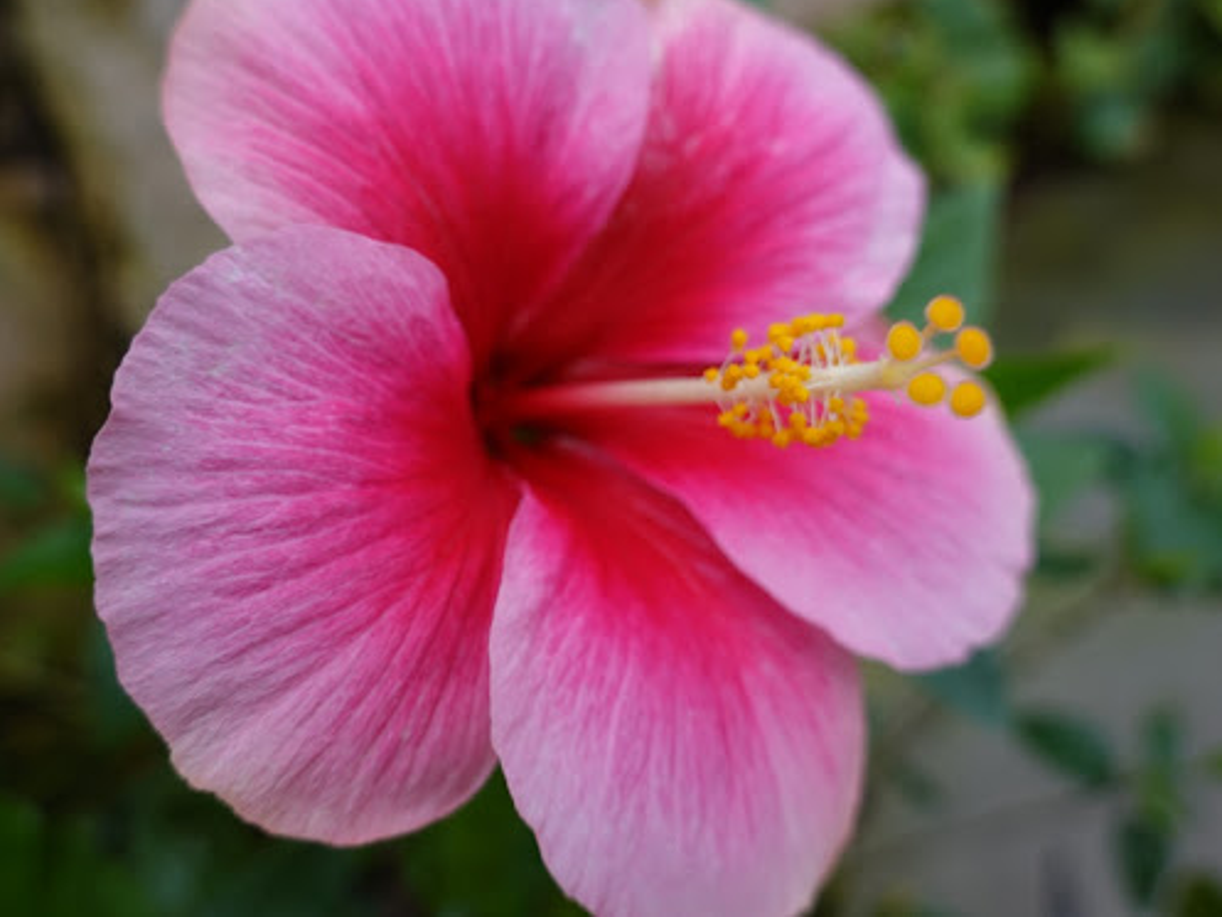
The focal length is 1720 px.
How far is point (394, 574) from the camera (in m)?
0.190
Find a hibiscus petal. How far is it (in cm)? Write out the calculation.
Location: (306, 537)
Opposite edges: (276, 237), (335, 842)
Span in pixels = √((335 - 276)² + (842 - 237)²) = 608 px
Physical span ≈ 6.5 cm
Depth = focal length · physical span / span in pixels = 1720 · 6.5 / 608 = 18.4 cm
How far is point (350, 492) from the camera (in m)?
0.188
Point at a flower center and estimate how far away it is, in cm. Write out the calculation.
Location: (797, 379)
Opposite edges: (497, 414), (989, 355)
Span in pixels = √((989 - 497)² + (414 - 355)²) = 496 px
Physical span ≈ 5.9 cm
Depth = focal length · physical span / span in pixels = 1720 · 5.9 / 496 = 20.5 cm
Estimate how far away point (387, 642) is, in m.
0.188
